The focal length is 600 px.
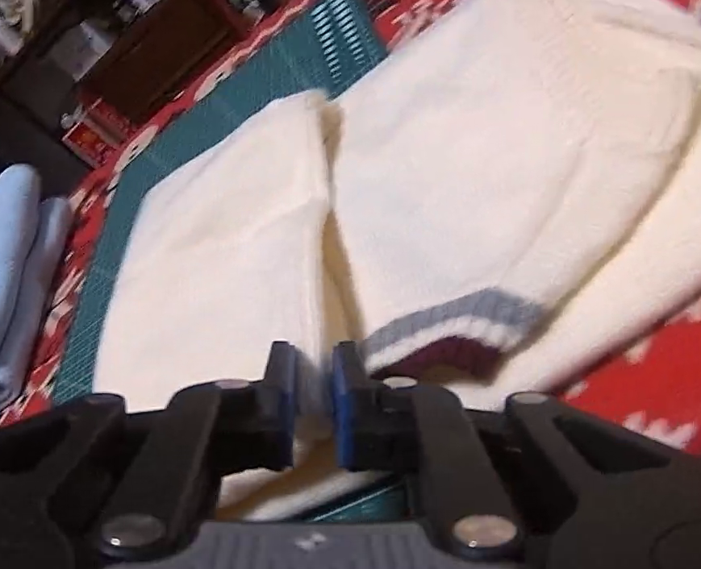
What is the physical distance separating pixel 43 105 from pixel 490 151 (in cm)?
235.6

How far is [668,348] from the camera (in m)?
0.14

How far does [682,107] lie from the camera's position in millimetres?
152

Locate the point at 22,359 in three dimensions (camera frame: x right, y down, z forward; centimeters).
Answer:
(-26.0, 6.7, 42.7)

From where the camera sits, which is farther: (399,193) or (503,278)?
(399,193)

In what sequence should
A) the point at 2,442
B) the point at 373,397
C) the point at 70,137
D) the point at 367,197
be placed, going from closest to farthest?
the point at 2,442 → the point at 373,397 → the point at 367,197 → the point at 70,137

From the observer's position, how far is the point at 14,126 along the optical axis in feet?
6.94

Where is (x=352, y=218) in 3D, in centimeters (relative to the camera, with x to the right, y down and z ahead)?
(0.1, -2.4, 22.3)

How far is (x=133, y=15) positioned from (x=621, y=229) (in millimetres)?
1806

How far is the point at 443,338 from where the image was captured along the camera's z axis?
0.519 feet

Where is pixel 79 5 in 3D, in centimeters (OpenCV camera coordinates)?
(-83.1, -84.5, 155.9)

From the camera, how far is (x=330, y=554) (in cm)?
5.6

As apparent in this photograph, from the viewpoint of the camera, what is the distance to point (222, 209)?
25.6 centimetres

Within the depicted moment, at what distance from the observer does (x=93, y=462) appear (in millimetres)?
72

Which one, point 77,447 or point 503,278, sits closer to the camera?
point 77,447

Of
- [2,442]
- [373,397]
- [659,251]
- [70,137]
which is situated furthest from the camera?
[70,137]

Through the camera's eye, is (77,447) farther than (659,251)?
No

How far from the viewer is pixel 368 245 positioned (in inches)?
8.35

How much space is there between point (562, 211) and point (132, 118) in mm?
1838

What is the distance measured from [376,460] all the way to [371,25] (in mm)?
343

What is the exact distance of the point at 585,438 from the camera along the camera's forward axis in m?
0.08

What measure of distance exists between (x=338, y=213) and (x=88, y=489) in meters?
0.17

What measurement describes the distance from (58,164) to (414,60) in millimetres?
2384
